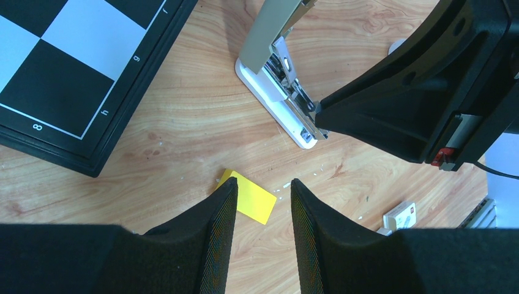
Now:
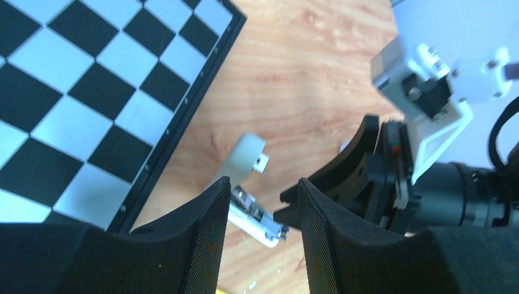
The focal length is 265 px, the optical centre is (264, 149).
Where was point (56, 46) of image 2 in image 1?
out of view
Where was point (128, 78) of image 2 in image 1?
out of view
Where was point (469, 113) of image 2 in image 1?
out of view
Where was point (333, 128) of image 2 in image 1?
[384, 24]
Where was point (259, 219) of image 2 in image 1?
[299, 106]
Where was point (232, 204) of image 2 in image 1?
[271, 78]
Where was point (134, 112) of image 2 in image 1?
out of view
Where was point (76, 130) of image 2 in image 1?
out of view
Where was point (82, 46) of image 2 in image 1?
out of view
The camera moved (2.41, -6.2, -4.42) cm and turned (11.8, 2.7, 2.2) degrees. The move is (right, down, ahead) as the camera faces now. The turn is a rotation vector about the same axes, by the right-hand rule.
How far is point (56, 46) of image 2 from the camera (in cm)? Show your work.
Match in image 1: out of view, so can't triangulate
Depth: about 18.7 cm
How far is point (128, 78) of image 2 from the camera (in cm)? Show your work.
Match in image 1: out of view, so can't triangulate
Depth: about 21.5 cm
